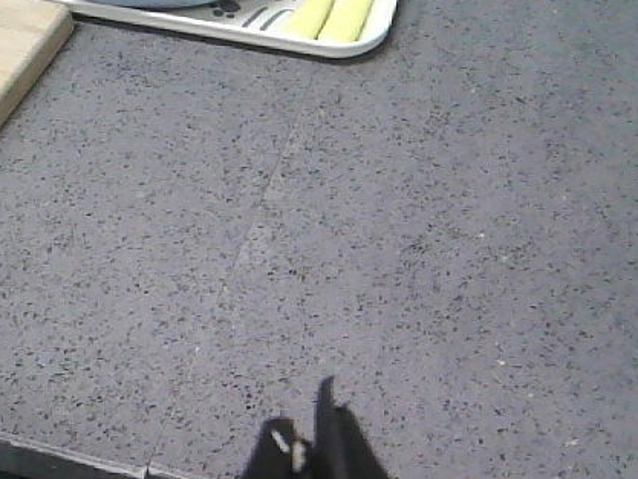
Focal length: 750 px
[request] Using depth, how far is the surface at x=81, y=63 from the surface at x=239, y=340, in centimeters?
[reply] 22.3 cm
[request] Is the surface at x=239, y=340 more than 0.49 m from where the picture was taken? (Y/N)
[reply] N
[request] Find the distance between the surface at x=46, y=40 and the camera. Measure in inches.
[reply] 17.7 in
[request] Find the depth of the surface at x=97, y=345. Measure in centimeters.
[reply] 33.5 cm
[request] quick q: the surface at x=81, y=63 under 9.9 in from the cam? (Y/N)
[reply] N
